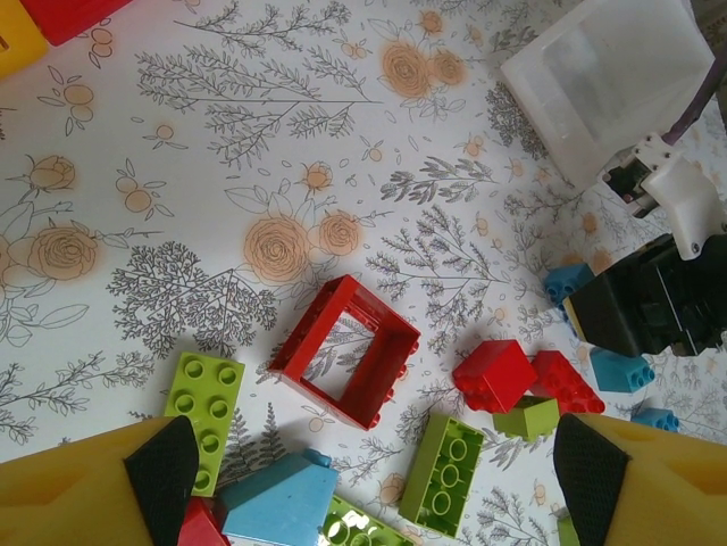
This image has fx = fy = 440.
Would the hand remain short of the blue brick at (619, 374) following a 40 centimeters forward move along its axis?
No.
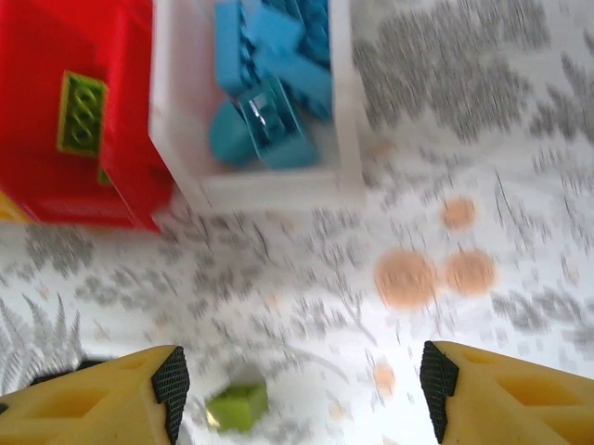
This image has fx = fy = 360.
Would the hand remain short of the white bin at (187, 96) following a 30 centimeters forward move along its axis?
No.
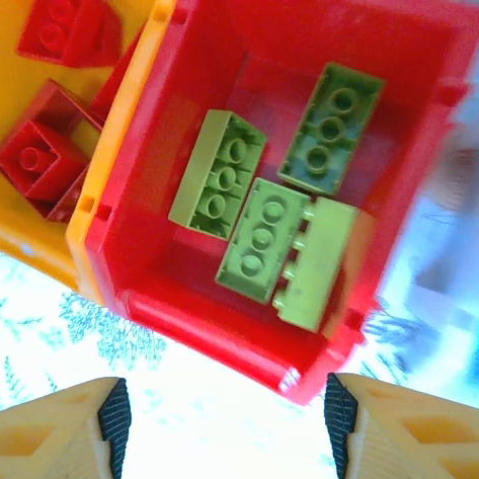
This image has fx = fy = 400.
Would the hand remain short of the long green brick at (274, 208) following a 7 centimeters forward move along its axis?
Yes.
